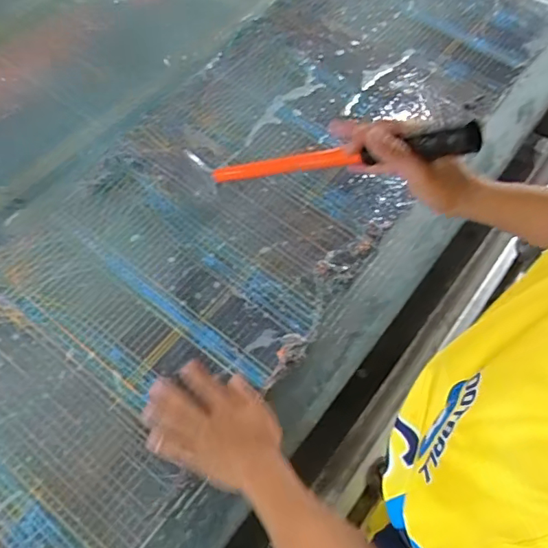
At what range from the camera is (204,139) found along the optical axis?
861 mm

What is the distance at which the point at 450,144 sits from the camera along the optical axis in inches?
17.40

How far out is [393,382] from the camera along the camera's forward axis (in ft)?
2.207

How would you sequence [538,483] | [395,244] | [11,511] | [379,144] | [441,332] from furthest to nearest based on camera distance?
[395,244] > [441,332] > [11,511] > [379,144] > [538,483]

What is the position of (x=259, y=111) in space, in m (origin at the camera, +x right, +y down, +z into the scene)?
(-0.024, -0.276, 0.889)

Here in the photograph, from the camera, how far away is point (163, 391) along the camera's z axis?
2.136 feet

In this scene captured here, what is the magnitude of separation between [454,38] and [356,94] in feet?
0.819

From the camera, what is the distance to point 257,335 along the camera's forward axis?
701 millimetres

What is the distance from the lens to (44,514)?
588 mm

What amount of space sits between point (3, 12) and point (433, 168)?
944mm

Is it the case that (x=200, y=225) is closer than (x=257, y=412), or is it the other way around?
(x=257, y=412)

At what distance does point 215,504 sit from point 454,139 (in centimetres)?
46.3

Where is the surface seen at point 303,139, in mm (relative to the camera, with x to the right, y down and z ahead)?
(48, -221, 861)

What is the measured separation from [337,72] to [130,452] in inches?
27.76

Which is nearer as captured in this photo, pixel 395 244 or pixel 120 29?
pixel 395 244

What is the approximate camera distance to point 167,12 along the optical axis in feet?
3.328

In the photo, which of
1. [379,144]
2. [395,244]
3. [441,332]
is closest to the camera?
[379,144]

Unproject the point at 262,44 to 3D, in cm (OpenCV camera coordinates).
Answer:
(-2.1, -42.2, 96.3)

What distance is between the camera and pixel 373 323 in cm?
71.4

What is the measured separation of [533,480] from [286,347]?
48.4 cm

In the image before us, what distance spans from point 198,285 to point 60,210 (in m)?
0.251

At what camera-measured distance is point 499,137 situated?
87.9cm

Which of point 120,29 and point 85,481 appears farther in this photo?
point 120,29
